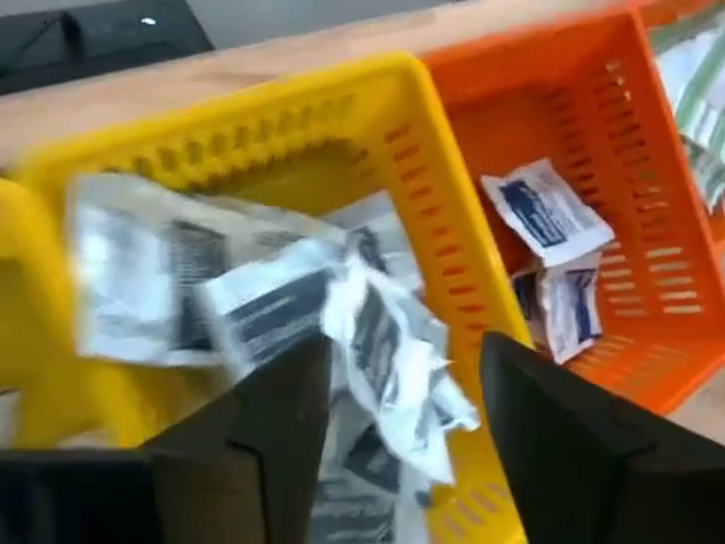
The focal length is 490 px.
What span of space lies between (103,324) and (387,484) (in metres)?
0.09

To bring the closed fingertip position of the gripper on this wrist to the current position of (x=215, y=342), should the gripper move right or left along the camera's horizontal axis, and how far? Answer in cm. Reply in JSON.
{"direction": "left", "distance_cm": 4.8}

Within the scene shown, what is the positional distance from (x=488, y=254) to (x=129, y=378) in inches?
4.11

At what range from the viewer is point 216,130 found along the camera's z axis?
0.13 meters

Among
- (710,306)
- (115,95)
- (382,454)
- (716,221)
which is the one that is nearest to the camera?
(382,454)

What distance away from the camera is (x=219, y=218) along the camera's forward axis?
13.6 cm

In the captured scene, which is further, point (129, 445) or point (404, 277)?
point (404, 277)

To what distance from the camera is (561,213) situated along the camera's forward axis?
223mm

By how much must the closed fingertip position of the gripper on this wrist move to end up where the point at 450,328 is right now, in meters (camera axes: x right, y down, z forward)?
(0.021, 0.000, 0.064)

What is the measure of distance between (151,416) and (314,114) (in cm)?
9.5

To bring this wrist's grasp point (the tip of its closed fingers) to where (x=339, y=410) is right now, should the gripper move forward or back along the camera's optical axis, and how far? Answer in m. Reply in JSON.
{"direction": "forward", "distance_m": 0.024}

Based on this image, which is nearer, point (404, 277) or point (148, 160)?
point (148, 160)

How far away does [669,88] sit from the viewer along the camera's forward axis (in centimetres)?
21.7

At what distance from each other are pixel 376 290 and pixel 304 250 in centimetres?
2.5

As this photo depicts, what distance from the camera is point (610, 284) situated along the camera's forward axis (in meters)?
0.24

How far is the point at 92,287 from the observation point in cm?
10.7

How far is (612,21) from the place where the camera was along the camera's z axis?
19.1 centimetres

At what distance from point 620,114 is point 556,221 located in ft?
0.17

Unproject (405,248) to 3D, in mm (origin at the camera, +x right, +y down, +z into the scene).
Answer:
(14, -8, 161)

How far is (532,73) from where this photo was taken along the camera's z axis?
21.0 centimetres

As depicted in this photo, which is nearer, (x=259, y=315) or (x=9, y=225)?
(x=9, y=225)

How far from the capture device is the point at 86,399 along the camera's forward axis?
143 millimetres

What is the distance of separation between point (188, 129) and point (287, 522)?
0.309 feet

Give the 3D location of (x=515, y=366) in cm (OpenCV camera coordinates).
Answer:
(2.7, 1.7, 8.6)

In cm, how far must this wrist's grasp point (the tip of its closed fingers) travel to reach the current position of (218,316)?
5.0

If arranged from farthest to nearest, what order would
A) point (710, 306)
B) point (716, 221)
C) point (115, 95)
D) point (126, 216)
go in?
point (716, 221)
point (710, 306)
point (115, 95)
point (126, 216)

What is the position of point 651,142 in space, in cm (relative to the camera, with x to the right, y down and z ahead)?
(12.1, -5.4, 20.3)
